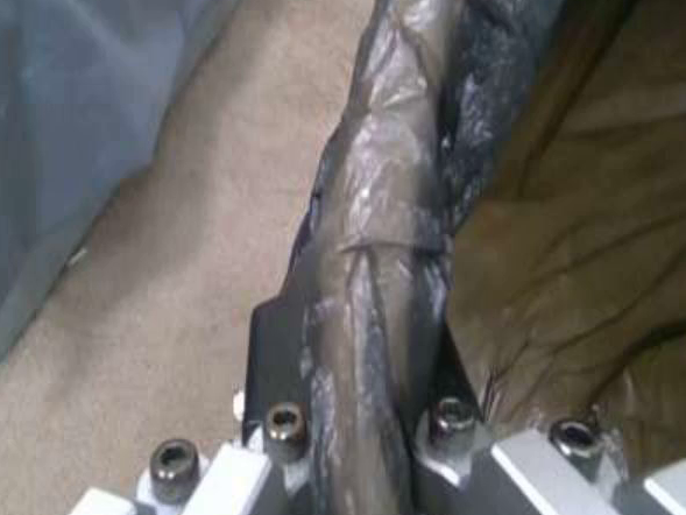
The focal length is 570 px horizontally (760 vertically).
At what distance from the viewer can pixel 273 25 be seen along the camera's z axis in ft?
2.697

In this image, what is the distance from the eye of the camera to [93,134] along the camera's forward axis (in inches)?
14.92

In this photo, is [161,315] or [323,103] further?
[323,103]

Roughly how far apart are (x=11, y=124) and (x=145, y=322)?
0.722 feet

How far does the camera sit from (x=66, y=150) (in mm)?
358

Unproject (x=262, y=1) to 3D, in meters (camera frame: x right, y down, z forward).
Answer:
(-0.124, -0.289, 0.857)

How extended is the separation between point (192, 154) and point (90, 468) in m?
0.306

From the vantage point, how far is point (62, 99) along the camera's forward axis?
34.4cm

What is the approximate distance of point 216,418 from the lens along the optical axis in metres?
0.467

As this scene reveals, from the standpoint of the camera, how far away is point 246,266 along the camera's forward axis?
562 mm

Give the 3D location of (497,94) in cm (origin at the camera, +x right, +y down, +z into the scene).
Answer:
(3.8, -3.1, 14.9)

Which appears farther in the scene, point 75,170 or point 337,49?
point 337,49

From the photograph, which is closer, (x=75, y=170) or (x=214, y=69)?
(x=75, y=170)

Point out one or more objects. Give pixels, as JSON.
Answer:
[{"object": "bag liner", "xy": [417, 147]}]

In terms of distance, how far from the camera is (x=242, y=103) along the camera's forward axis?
0.710 m

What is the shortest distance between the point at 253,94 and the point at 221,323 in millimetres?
285

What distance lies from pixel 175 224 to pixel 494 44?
0.482m

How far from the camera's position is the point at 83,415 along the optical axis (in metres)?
0.447
